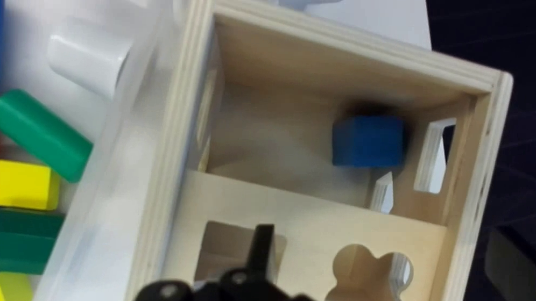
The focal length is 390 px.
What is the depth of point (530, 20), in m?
1.126
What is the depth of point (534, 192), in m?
1.180
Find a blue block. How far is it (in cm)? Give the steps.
Pixel: (370, 140)
Edge pixels: (369, 116), (369, 167)
Apparent size = 167 − 116 = 51 px
Real size ≈ 3.1 cm
Distance = focal length × real size ÷ apparent size = 390 × 3.1 ÷ 51 = 23.7 cm
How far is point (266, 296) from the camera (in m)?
0.105
